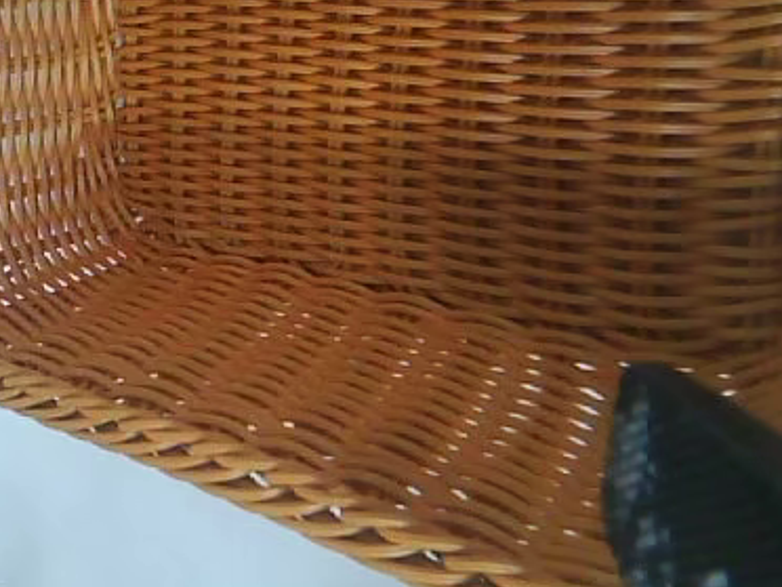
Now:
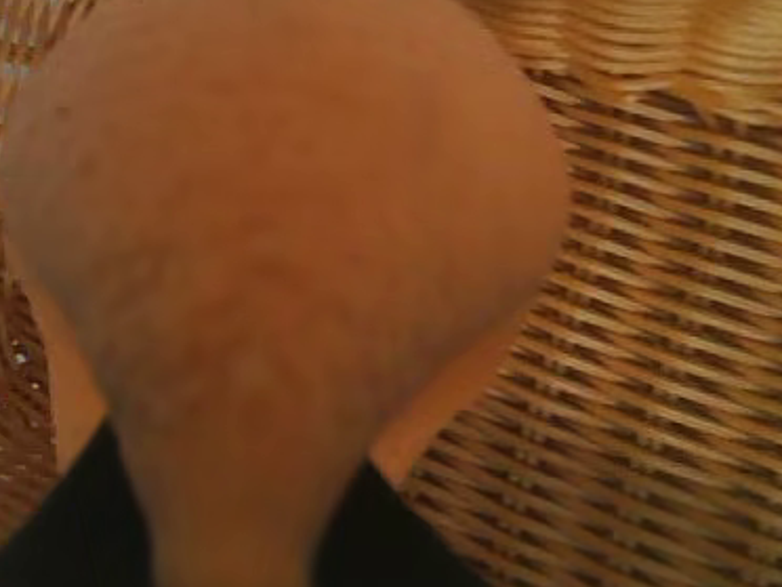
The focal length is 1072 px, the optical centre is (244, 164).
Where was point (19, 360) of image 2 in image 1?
[138, 221]
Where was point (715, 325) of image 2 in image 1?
[576, 29]
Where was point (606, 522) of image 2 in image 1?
[534, 212]
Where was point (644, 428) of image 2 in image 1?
[544, 129]
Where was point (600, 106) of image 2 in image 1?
out of view
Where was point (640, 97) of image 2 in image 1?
out of view
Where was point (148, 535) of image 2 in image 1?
on the gripper
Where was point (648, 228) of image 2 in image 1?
out of view
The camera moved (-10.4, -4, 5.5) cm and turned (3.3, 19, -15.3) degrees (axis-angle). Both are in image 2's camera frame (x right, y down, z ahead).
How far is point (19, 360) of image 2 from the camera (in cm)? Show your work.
Same point in image 1: (138, 221)
Lens distortion: small
Corrected for the turn = (138, 221) rotated by (-3.3, -19, 15.3) degrees = (-267, 208)
Shift in x = -267 − 19 = -286 px
Pixels from centre = -267 − 244 = -511 px
Depth = (focal length × move right − pixels from centre × move ahead) / shift = (1072 × (-10.4) − (-511) × 5.5) / (-286) = (-11148.8 − (-2810.5)) / (-286) = -8338.3 / (-286) = 29.2 cm
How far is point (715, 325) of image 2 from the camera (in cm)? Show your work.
Same point in image 1: (576, 29)
Lens distortion: too large to triangulate
Depth ≈ 23.0 cm
